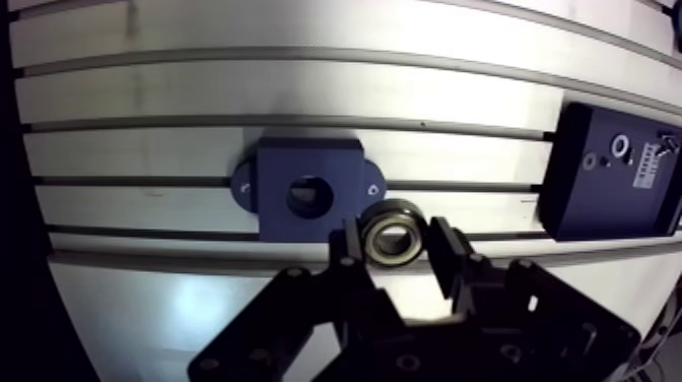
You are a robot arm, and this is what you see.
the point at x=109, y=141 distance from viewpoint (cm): 28
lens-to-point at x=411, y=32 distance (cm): 26
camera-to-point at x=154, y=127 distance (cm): 28
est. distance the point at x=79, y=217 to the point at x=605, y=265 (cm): 55
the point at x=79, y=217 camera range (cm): 30
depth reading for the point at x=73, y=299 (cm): 33
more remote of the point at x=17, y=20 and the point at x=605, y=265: point at x=605, y=265
